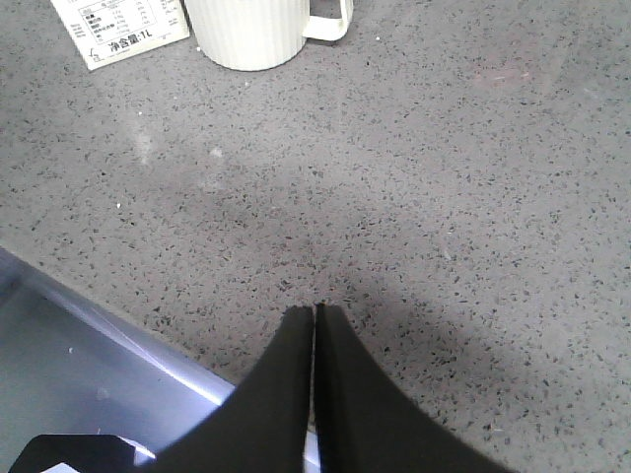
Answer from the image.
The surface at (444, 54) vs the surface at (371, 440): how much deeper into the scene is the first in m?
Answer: 0.256 m
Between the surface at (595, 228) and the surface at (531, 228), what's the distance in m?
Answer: 0.032 m
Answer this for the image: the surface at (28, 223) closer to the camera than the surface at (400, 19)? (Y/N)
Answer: Y
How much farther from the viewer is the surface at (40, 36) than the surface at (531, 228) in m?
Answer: 0.074 m
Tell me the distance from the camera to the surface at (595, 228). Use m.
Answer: 0.252 m
